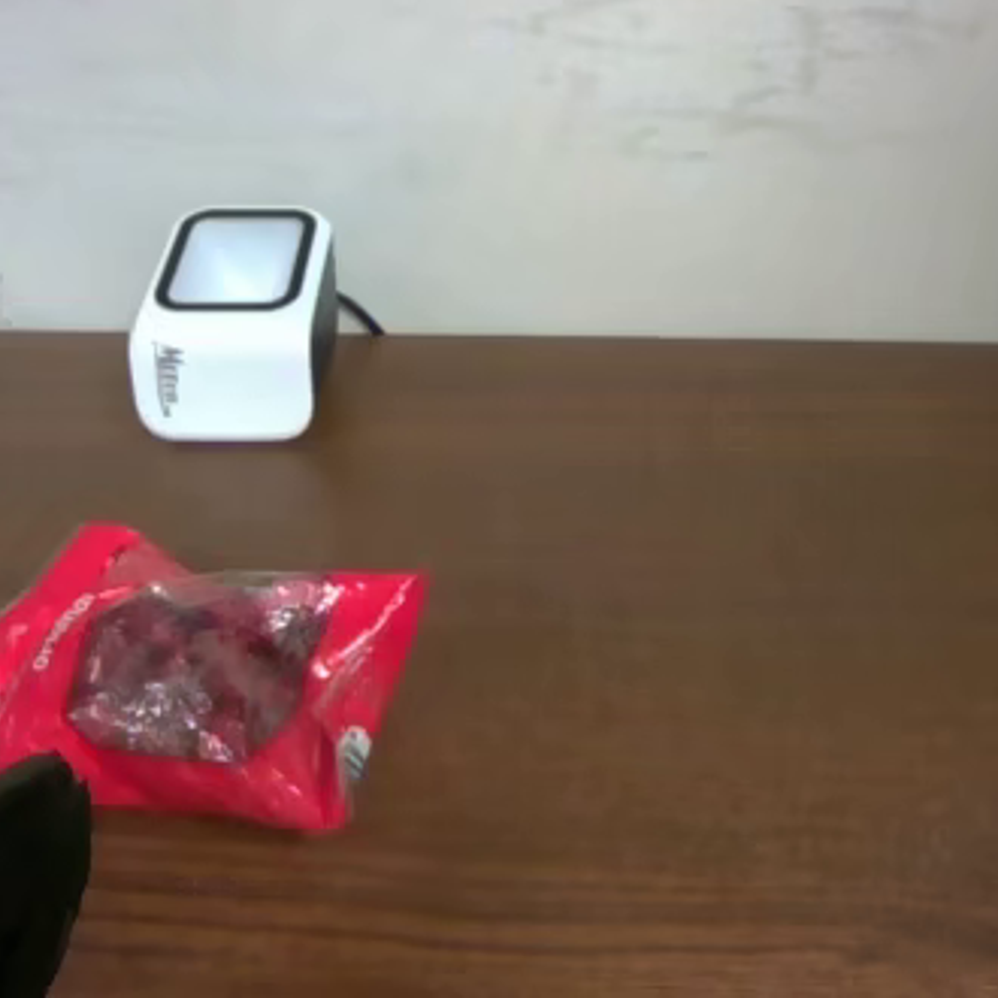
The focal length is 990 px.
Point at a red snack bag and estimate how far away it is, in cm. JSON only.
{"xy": [204, 681], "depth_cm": 29.0}
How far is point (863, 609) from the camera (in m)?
0.390
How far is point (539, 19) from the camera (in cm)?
53.3
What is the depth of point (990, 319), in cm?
61.6
